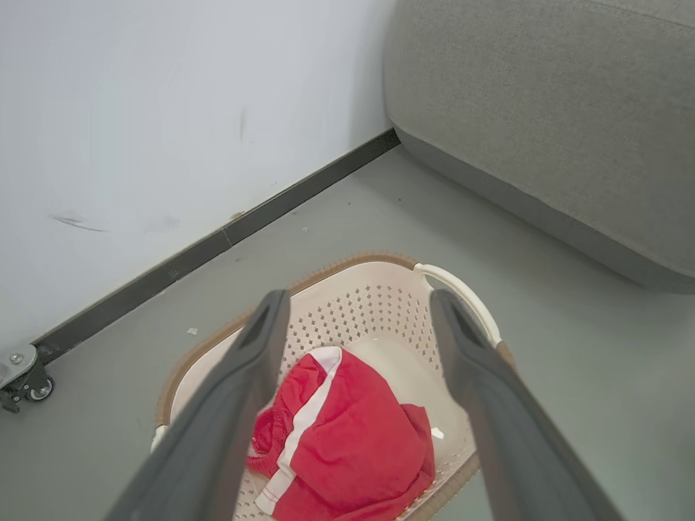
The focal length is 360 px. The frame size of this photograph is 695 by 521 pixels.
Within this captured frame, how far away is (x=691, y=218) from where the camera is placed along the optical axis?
314 mm

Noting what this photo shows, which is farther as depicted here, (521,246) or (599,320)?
(521,246)

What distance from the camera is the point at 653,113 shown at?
0.964 feet

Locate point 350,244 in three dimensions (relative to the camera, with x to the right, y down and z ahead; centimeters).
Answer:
(0.6, -2.7, 59.6)

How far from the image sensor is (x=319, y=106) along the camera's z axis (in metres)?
0.574

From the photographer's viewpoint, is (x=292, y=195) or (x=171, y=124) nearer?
(x=171, y=124)

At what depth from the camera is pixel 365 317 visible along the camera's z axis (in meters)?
0.442

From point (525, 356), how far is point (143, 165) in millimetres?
552

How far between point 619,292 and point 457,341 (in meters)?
0.531

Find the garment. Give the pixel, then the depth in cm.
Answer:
(352, 435), 35.8 cm

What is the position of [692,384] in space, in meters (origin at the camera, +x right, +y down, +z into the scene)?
(0.413, 0.150, 0.388)

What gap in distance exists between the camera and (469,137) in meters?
0.480

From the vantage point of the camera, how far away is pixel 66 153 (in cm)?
40.5

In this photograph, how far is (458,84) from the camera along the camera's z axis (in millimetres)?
443

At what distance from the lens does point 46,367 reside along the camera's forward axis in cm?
53.1

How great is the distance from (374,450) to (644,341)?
0.376 m

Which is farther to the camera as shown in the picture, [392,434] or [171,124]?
[171,124]

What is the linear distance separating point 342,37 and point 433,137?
20.4 cm
